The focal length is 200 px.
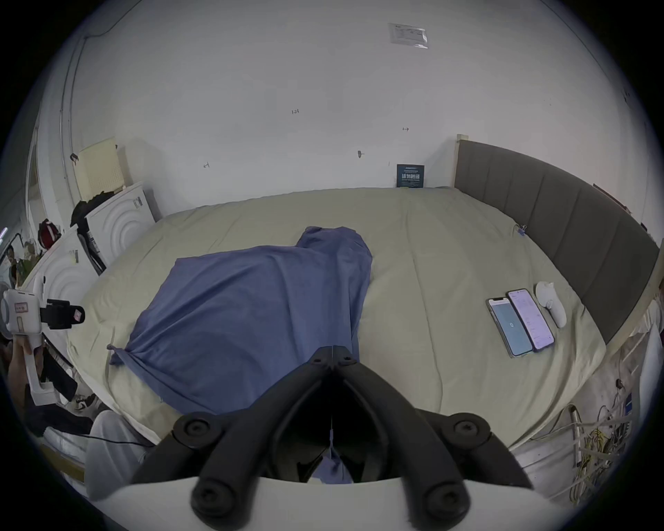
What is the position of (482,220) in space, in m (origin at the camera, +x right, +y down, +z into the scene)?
(0.559, -0.168, 0.581)

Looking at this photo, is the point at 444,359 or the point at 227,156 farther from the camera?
the point at 227,156

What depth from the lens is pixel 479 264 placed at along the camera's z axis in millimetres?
419

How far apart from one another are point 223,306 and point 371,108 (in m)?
1.136

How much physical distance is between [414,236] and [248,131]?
1.071 m

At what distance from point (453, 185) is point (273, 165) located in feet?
3.685

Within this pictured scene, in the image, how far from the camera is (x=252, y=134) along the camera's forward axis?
2.996ft

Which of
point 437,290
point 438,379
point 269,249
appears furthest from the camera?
point 269,249

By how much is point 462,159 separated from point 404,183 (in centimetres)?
38.0

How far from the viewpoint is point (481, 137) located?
2.719ft

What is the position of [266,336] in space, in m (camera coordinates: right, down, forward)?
(-0.108, 0.116, 0.298)

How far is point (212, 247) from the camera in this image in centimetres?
59.9

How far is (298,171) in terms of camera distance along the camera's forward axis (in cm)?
105.7

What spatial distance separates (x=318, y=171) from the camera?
3.475 feet

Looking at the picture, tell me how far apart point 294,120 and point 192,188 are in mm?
847

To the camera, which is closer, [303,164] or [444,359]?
[444,359]

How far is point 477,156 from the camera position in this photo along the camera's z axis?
0.678 meters

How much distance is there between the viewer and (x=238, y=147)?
0.954m

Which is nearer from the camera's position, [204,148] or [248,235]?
[248,235]

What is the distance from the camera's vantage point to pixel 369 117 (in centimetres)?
86.2

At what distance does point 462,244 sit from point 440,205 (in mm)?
315

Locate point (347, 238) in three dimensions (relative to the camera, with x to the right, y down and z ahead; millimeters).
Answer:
(39, -70, 494)

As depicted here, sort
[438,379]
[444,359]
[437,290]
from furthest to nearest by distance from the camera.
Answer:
[437,290] → [444,359] → [438,379]
